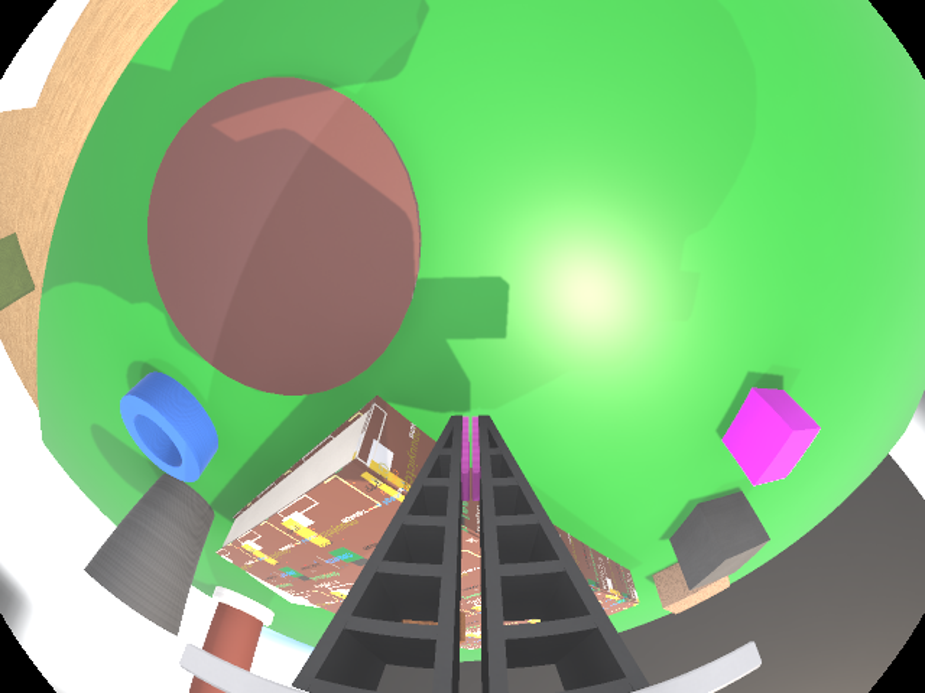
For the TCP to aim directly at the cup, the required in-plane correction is 167 mm to the left and 84 mm down.
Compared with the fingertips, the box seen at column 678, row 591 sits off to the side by 171 mm to the right.
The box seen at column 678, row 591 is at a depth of 174 mm.
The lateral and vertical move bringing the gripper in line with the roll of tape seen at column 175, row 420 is 120 mm to the left and 4 mm down.
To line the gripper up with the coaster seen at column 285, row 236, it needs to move 51 mm to the left.
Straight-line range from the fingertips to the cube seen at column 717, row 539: 164 mm.
